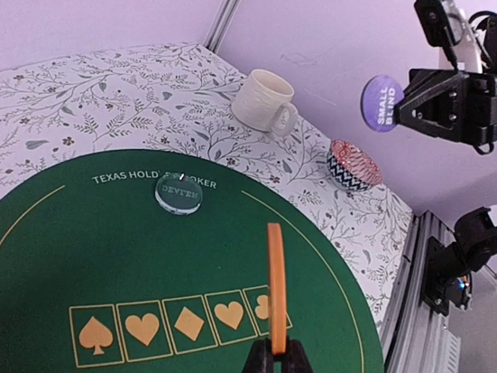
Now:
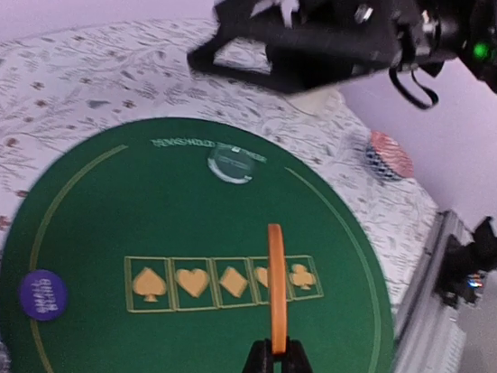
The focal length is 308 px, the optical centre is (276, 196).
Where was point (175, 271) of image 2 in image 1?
[124, 318]
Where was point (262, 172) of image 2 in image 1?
[214, 198]
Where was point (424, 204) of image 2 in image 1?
[398, 209]
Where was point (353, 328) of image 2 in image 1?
[333, 356]
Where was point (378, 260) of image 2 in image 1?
[355, 277]
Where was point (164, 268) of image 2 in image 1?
[112, 316]
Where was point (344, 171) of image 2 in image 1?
[306, 186]
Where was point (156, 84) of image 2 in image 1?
[97, 117]
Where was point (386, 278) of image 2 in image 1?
[366, 296]
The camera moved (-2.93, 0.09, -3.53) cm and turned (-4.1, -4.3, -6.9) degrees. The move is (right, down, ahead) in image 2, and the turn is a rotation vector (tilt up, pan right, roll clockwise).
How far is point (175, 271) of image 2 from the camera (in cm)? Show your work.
Match in image 1: (124, 318)
Lens distortion: too large to triangulate
Depth: about 29.1 cm
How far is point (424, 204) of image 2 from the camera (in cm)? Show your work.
Match in image 1: (398, 209)
Lens distortion: too large to triangulate
Depth: about 64.2 cm
